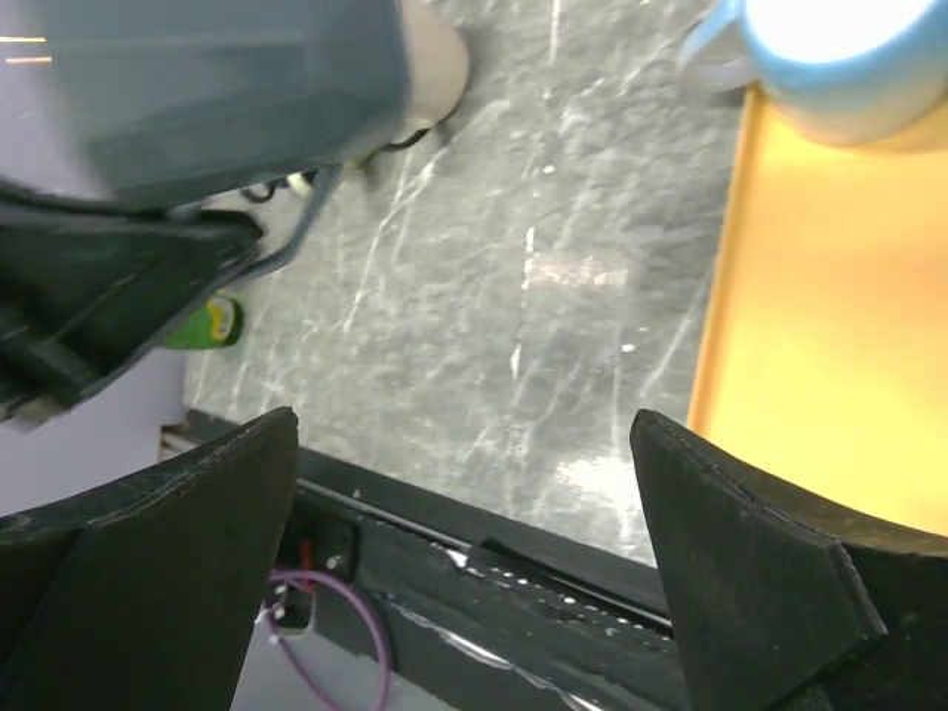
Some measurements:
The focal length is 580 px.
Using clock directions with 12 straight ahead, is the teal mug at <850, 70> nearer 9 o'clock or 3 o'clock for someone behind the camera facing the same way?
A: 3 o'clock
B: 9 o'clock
A
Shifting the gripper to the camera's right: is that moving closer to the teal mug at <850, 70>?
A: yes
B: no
A
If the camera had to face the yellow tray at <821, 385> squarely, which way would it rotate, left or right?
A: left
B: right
B
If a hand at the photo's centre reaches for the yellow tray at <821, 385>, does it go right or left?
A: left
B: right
B
